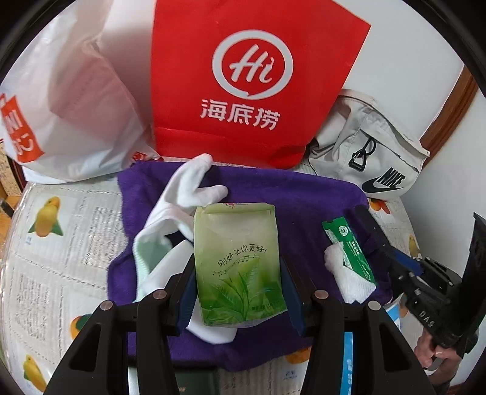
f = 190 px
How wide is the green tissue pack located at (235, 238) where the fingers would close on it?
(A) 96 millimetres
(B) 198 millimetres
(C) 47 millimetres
C
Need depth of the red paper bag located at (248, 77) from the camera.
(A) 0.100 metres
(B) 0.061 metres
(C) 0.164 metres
C
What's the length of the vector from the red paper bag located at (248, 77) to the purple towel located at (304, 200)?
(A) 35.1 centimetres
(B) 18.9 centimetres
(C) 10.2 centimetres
B
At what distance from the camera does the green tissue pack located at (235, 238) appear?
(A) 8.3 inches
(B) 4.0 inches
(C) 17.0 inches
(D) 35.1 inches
B
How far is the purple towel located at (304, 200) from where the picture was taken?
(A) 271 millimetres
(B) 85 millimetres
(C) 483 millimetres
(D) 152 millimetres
A
